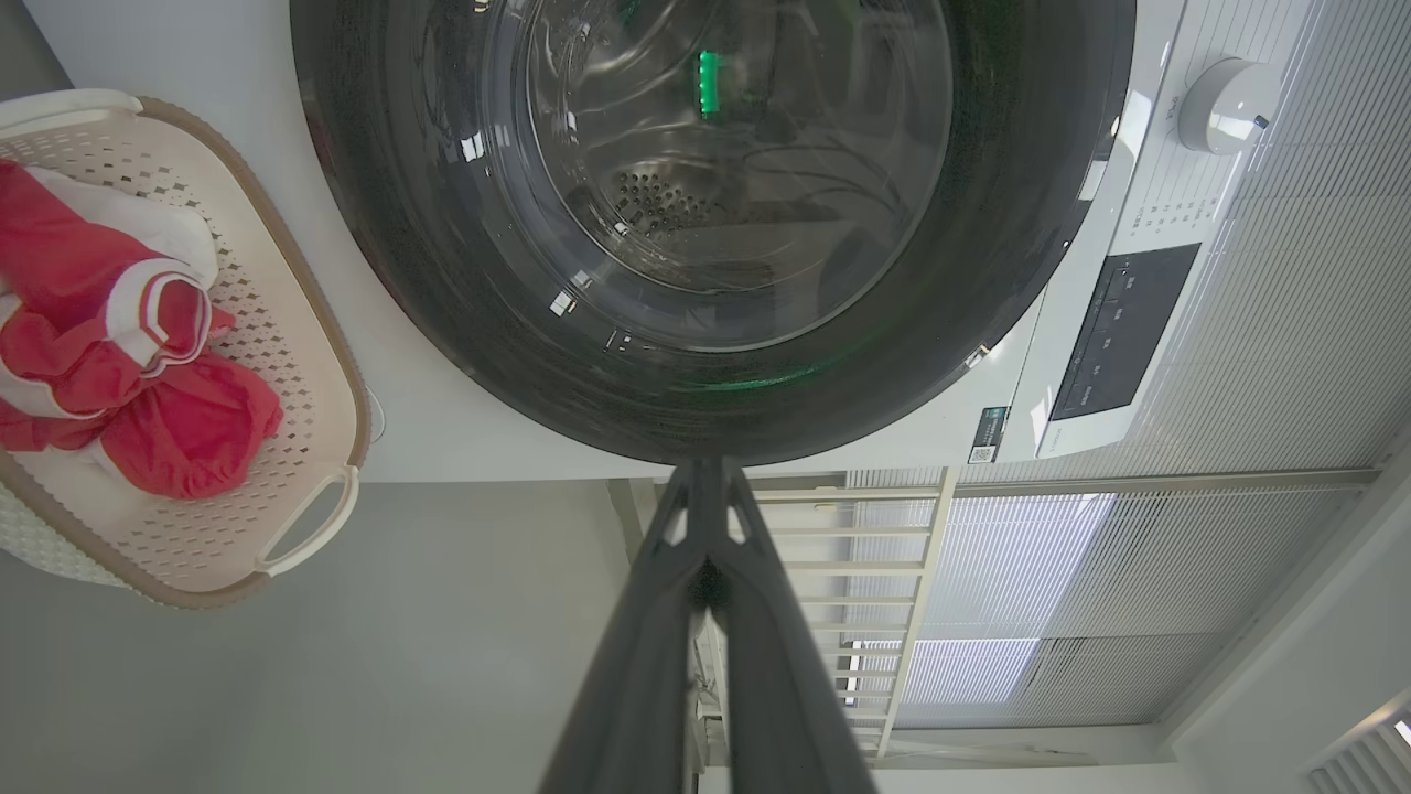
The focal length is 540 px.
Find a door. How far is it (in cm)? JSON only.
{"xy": [442, 275], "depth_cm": 37.2}
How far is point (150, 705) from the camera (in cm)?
38.1
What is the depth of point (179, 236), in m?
0.35
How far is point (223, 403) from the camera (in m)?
0.38
